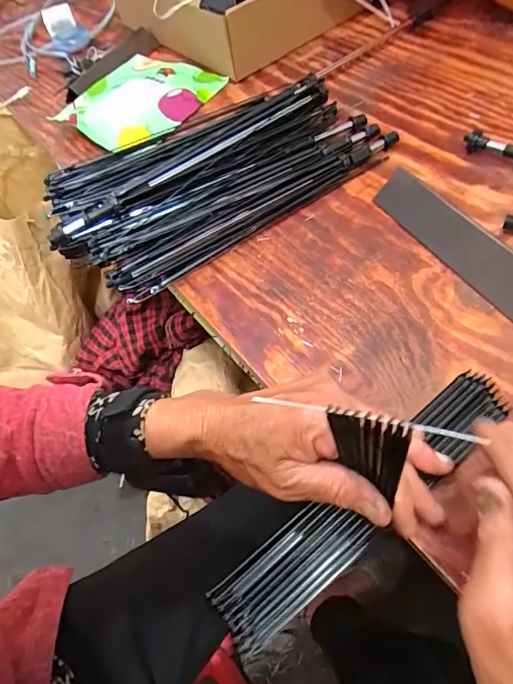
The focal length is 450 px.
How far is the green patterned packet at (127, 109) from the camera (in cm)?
60.1
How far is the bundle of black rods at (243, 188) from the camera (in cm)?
45.5
